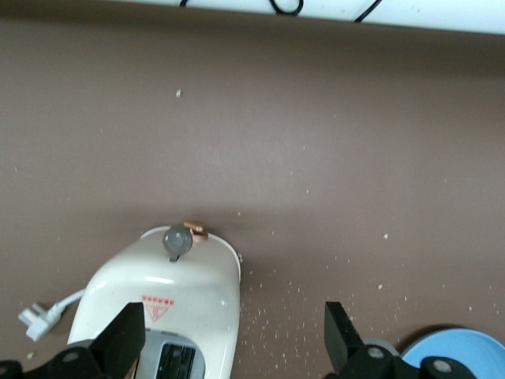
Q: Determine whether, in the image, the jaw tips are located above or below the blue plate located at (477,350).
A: Above.
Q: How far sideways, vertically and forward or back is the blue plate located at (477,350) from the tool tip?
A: Right by 31.6cm; down by 17.7cm; forward by 24.0cm.
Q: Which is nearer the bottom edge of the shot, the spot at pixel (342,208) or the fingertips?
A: The fingertips.
